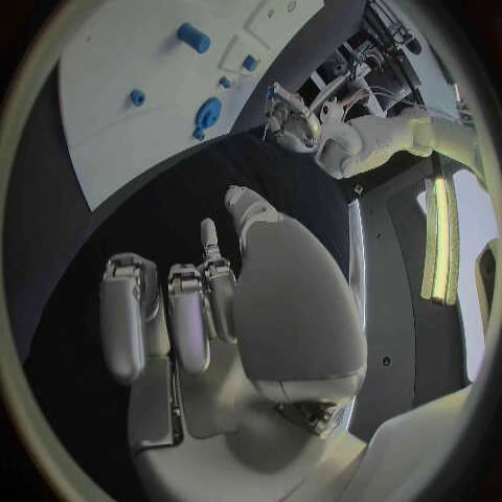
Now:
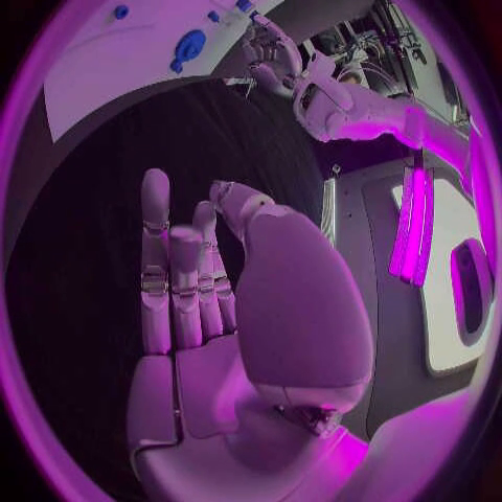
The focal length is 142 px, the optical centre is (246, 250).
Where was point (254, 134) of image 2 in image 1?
[275, 174]
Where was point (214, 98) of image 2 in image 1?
[234, 146]
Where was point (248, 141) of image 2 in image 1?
[270, 182]
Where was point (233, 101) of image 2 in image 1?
[251, 145]
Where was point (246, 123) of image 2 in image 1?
[266, 165]
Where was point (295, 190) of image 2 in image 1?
[321, 222]
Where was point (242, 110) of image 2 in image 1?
[261, 153]
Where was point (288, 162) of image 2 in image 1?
[310, 195]
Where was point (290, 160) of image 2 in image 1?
[312, 193]
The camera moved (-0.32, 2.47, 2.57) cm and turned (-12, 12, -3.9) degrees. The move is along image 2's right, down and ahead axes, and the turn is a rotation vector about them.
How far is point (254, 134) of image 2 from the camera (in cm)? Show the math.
In image 1: (275, 174)
Lens distortion: too large to triangulate
Estimated depth ≈ 113.3 cm
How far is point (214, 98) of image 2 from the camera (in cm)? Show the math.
In image 1: (234, 146)
Lens distortion: too large to triangulate
Estimated depth ≈ 83.5 cm
